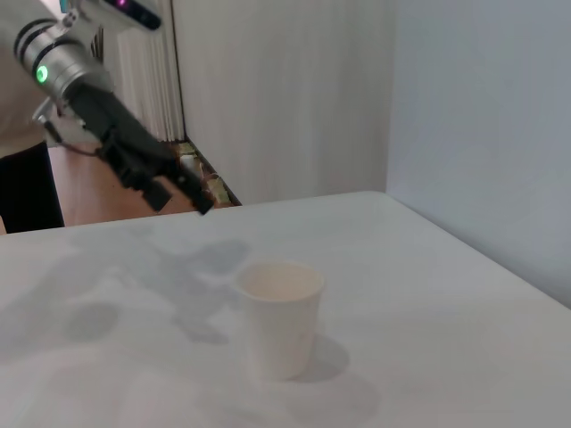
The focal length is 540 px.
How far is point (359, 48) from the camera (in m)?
1.087
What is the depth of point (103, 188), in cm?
267.8
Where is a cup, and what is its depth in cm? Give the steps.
Pixel: (280, 292)
Edges: (281, 262), (281, 380)
Span in pixels = 380 - 262 = 118 px
Physical span: about 9.2 cm
Distance from the camera = focal length * physical span / span in pixels = 540 * 9.2 / 118 = 42.1 cm
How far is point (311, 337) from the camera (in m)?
0.426
